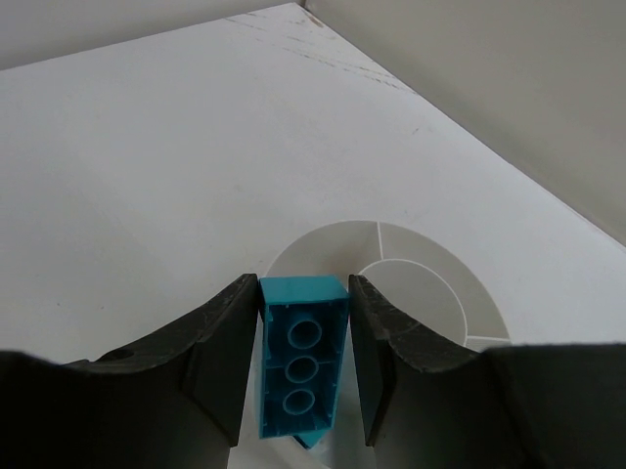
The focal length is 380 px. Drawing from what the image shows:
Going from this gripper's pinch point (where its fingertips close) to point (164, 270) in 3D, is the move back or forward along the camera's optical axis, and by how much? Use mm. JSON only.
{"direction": "forward", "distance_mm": 149}

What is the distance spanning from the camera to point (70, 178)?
32.6cm

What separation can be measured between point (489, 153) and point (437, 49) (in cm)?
15.5

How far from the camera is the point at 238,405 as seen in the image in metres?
0.112

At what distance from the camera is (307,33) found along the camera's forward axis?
53.5cm

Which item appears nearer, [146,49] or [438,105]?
[146,49]

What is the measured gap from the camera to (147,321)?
27.4cm

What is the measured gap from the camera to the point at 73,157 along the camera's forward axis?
33.8 cm

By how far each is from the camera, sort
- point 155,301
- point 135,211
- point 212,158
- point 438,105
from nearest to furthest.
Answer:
1. point 155,301
2. point 135,211
3. point 212,158
4. point 438,105

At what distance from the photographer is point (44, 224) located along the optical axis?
29.9 centimetres

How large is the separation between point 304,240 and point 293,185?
0.152m

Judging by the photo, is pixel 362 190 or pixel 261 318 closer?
pixel 261 318

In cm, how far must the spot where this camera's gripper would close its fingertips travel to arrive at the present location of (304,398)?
4.8

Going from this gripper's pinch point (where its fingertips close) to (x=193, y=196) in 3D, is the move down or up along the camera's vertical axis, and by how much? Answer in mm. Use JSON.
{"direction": "up", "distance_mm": 55}

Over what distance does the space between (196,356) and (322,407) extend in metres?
0.098

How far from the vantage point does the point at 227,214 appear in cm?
33.9

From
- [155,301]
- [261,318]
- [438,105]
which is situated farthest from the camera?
[438,105]

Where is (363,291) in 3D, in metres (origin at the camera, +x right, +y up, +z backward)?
(0.015, -0.016, -0.118)

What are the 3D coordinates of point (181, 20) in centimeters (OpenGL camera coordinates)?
(-17.2, 28.2, -48.5)

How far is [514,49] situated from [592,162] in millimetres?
157

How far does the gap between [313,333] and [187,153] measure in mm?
284

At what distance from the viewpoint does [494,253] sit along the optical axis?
0.380 m

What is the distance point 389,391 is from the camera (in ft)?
0.214

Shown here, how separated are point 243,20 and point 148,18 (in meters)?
0.125

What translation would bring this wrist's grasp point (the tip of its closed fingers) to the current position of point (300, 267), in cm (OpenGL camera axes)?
(-0.4, -0.1, -8.9)

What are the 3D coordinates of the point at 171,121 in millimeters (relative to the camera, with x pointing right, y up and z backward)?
(-146, 120, -387)

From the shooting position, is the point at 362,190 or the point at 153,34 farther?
the point at 153,34
